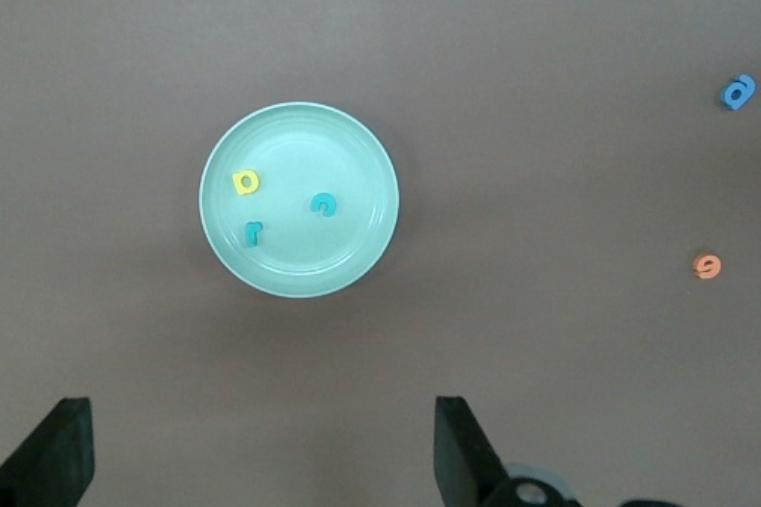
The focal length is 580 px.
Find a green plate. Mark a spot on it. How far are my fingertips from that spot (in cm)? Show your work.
Where the fingertips would meet: at (265, 409), depth ≈ 16.4 cm
Green plate: at (299, 198), depth ≈ 59.5 cm
Ahead = object depth - fingertip depth = 59.5 - 16.4 = 43.1 cm
Right of the fingertips ≈ 0.8 cm
Down from the fingertips ≈ -5.4 cm
Total distance = √(ahead² + right² + down²) = √(43.1² + 0.8² + (-5.4)²) = 43.4 cm
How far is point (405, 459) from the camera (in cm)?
64.6
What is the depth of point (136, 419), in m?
0.636
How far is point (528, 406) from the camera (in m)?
0.638
